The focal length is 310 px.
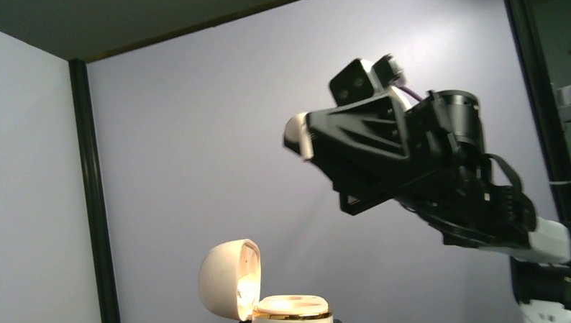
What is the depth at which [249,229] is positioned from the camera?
0.711 meters

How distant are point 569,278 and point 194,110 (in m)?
0.751

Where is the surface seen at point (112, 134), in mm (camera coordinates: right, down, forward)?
(-444, -68, 809)

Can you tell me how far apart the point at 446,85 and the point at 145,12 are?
7.123ft

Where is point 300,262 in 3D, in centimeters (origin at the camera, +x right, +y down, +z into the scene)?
(3.2, 22.1, 68.2)

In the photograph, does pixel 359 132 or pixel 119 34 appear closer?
pixel 359 132

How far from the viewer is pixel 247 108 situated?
73.7 cm

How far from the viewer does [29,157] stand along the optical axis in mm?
666

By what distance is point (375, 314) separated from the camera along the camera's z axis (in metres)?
0.642

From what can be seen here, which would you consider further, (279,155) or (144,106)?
(144,106)

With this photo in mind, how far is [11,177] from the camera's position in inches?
24.36

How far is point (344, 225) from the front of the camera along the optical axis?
2.197 feet

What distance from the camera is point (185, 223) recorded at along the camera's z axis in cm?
74.4

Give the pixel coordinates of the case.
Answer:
[293, 318]

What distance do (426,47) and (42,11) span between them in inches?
93.43

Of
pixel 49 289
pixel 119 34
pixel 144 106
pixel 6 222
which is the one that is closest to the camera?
pixel 6 222

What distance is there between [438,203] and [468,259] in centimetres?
46.4

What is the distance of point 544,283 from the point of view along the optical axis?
0.413 m
